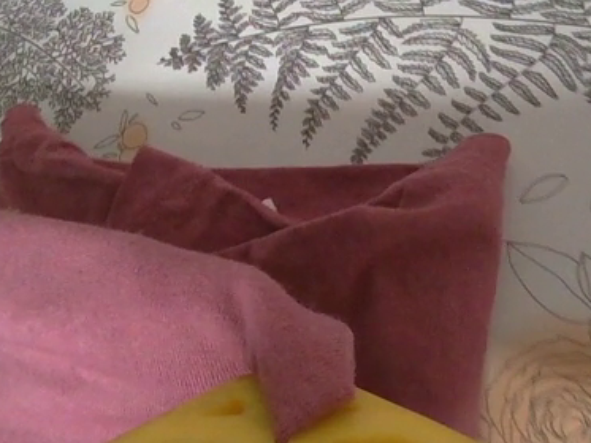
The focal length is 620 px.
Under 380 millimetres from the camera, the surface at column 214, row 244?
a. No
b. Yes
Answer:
b
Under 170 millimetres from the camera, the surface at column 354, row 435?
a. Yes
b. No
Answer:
a
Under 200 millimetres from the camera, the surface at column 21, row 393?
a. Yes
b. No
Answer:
a
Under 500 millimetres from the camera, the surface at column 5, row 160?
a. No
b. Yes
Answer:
b
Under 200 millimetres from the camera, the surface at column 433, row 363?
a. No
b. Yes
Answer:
b
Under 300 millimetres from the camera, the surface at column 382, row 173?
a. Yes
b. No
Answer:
a
